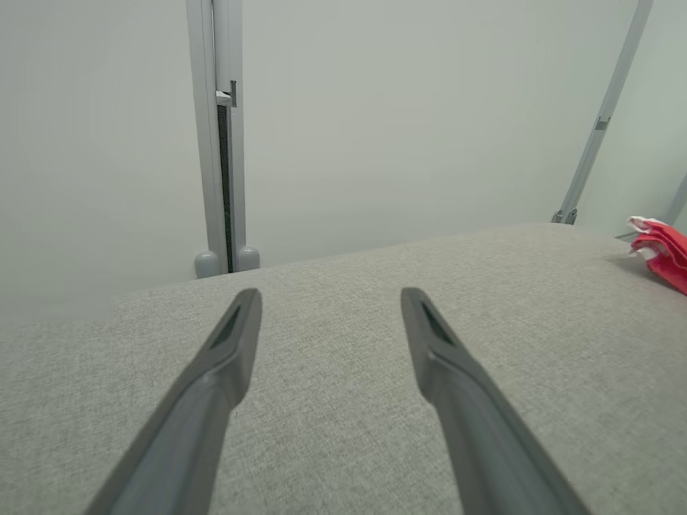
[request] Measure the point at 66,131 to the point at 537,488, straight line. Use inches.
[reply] 22.3
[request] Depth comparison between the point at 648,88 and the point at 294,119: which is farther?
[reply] point at 648,88
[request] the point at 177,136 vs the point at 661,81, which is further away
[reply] point at 661,81
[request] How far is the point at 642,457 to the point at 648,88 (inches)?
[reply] 50.1
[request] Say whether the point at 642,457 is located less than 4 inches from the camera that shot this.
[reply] Nope.
